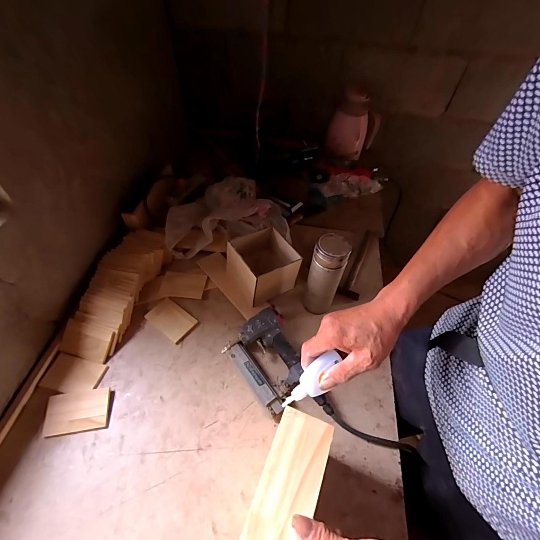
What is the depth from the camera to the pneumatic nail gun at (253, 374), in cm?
62.2
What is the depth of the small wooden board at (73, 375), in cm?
60.6
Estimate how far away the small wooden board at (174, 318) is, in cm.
69.0
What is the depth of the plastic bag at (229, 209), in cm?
83.9
